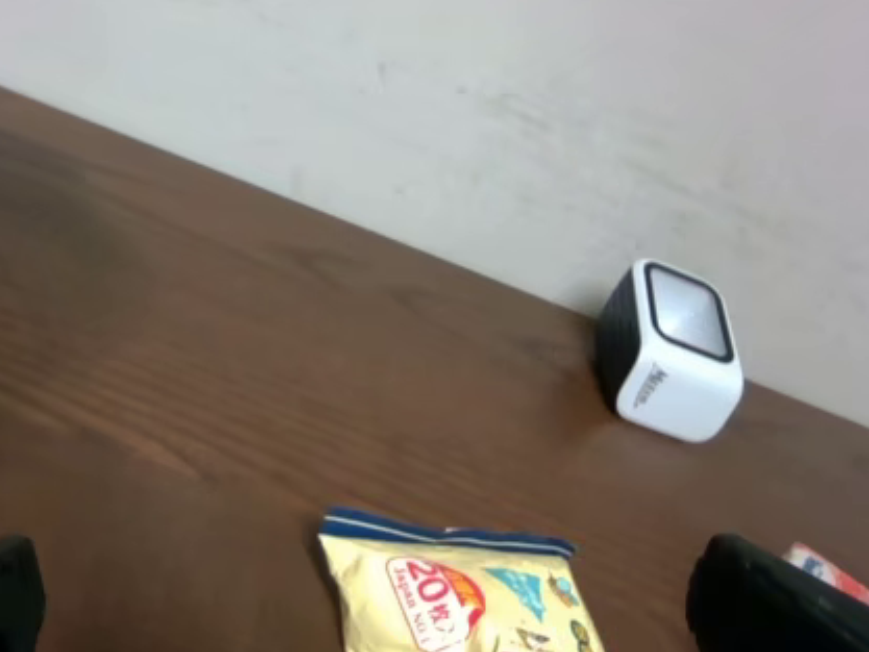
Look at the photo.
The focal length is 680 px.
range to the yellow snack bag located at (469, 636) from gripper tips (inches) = 7
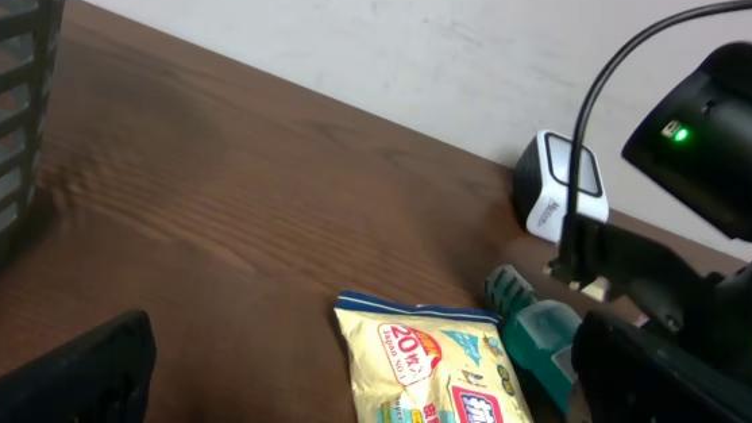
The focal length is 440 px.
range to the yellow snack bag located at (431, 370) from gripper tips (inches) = 7
